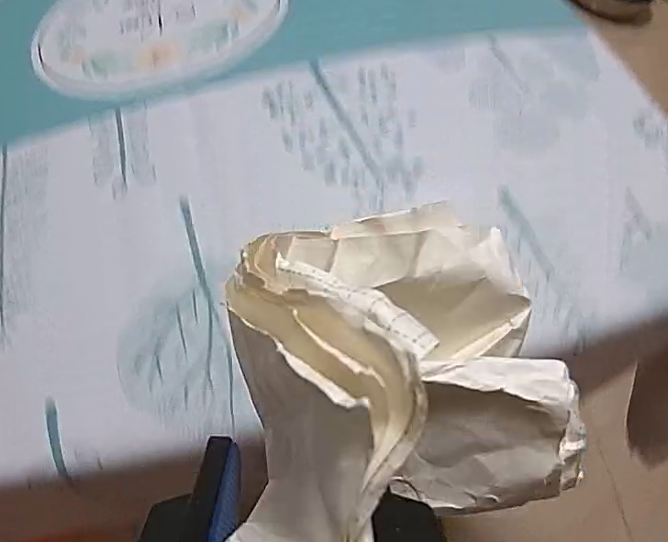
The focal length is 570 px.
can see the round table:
false
